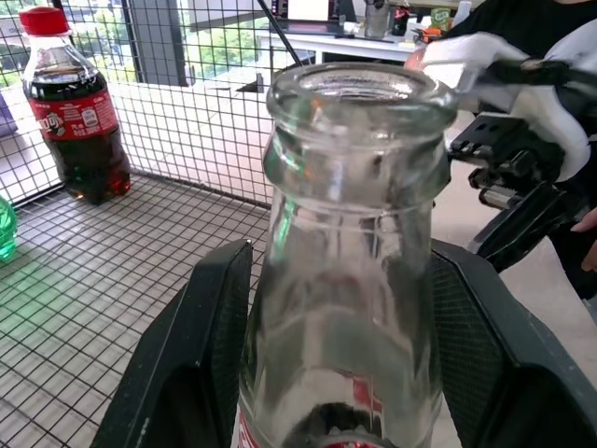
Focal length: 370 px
Tell me the distance between the camera and point (165, 192). I need it in cm. Answer in a sentence. The distance between the lens and point (165, 192) is 37.5 cm.
Range to the red cap @ (45, 21), in cm? Answer in a sentence. The picture puts the red cap @ (45, 21) at a depth of 26.9 cm.
Let me know the depth of point (172, 174). I need it in cm. Answer in a sentence. Point (172, 174) sits 40.5 cm from the camera.
Which object lies further away from the lens, point (543, 189) or point (415, 280)? Answer in a sentence. As for point (543, 189) and point (415, 280), the farther away is point (543, 189).
How far are point (169, 242) and the red cap @ (45, 21) from each other, in cm? Answer in a sentence. Between point (169, 242) and the red cap @ (45, 21), the distance is 18.7 cm.
